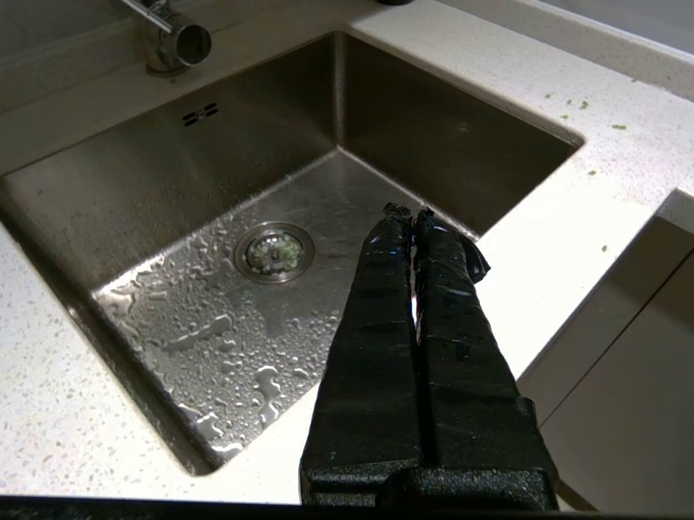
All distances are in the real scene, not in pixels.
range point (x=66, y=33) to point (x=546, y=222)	56.6 cm
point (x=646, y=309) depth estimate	57.8 cm
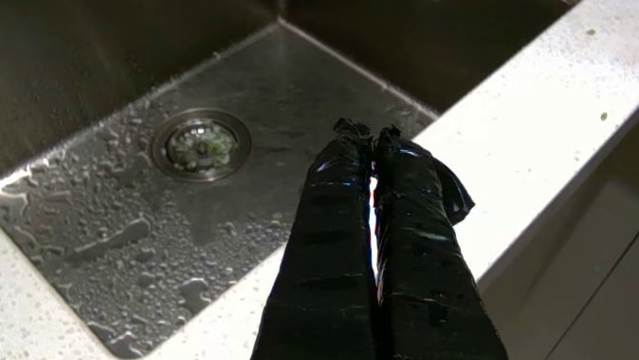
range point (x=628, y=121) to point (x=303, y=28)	48.7 cm
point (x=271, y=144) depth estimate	72.1 cm
